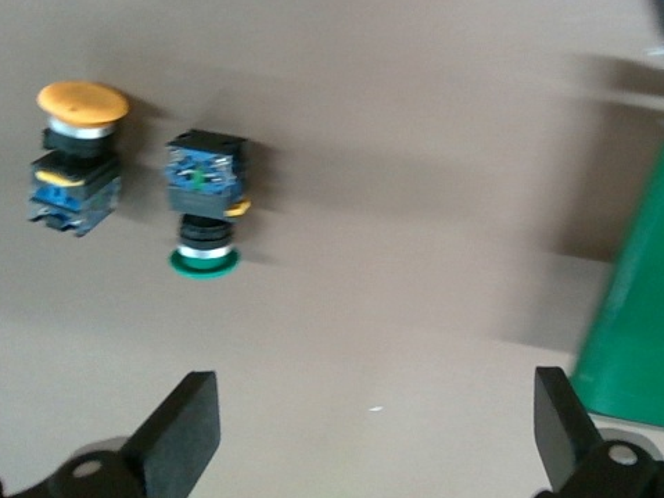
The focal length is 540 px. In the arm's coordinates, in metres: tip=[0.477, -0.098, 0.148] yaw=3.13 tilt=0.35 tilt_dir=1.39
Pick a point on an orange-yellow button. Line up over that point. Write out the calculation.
Orange-yellow button: pixel (78, 103)
Going straight down, the gripper lands at: (410, 173)
Error right in the image: about -0.165 m
Error up in the image: about 0.050 m
Image right, in the arm's axes = (cos(yaw), sin(yaw)) = (cos(3.13), sin(3.13)) = (-1.000, 0.012)
Image up, in the arm's axes = (-sin(yaw), cos(yaw)) = (-0.012, -1.000)
Move = error right * image right + error up * image up = -0.165 * (-1.000, 0.012) + 0.050 * (-0.012, -1.000) = (0.164, -0.052) m
Goal = tip + move = (0.477, -0.098) + (0.164, -0.052) = (0.641, -0.150) m
Distance to move = sqrt(0.164^2 + (-0.052)^2) = 0.172 m
Lined up before the move (within 0.02 m)? 0.172 >= 0.02, so no
